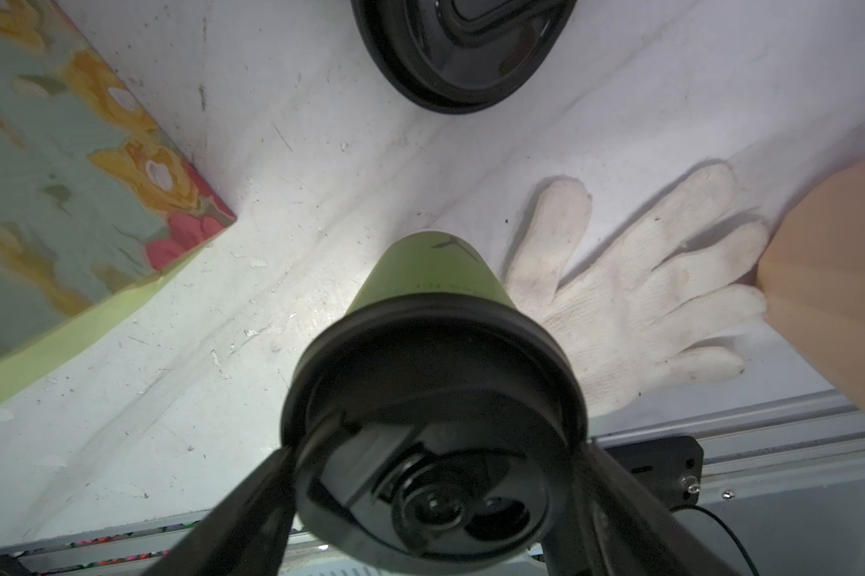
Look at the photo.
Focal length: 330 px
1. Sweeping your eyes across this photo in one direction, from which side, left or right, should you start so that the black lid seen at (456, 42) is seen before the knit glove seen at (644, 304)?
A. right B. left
B
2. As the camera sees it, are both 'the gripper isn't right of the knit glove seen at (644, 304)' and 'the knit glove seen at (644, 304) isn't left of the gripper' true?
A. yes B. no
A
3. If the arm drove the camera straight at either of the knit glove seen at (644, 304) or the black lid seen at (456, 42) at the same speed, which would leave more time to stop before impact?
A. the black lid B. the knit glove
B
